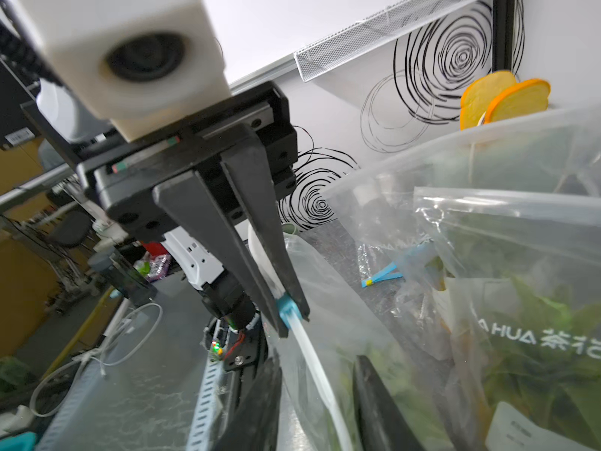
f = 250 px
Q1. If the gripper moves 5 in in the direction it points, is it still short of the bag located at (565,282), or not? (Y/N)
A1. N

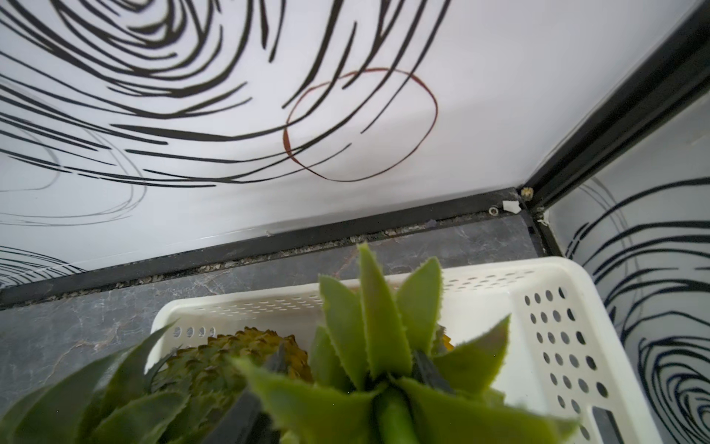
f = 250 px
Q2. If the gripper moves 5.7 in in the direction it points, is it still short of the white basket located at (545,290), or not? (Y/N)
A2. N

